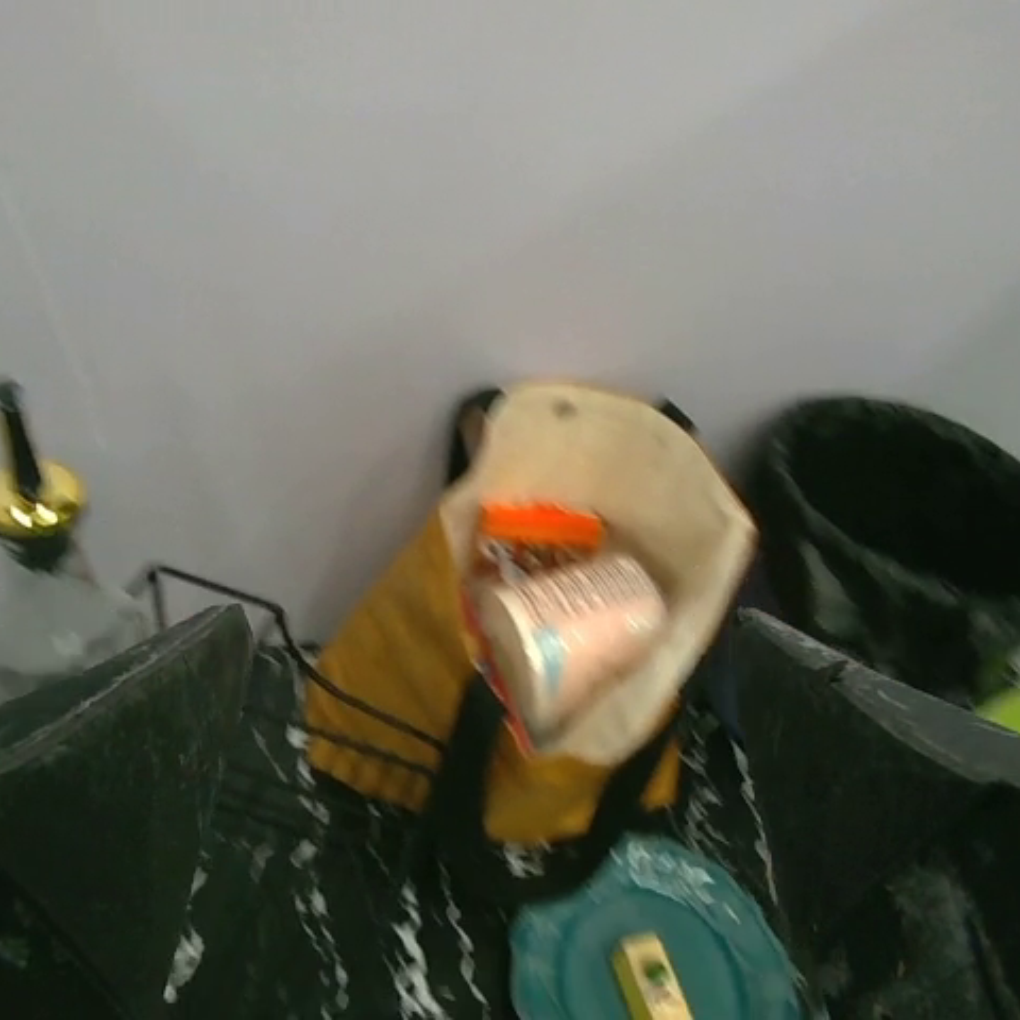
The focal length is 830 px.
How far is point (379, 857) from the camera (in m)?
0.63
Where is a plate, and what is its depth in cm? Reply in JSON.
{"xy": [653, 887], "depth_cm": 63.8}
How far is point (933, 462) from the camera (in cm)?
72.5
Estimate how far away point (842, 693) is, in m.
0.10
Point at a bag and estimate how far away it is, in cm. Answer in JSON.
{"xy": [564, 445], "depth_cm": 66.1}
